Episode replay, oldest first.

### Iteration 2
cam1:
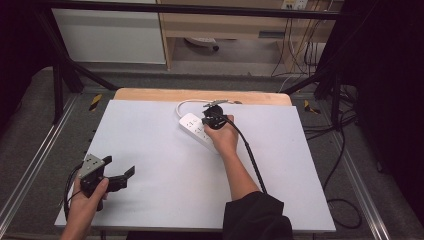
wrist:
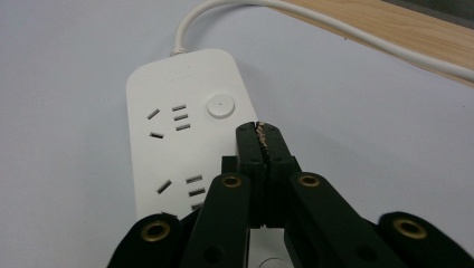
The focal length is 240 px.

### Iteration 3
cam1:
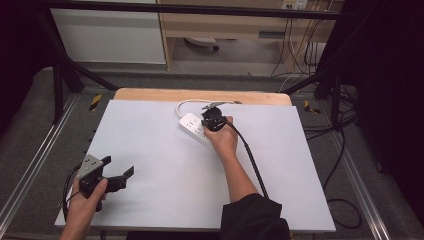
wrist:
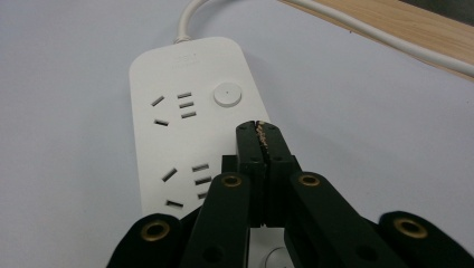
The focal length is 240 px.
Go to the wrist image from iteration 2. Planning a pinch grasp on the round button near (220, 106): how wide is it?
1.5 cm
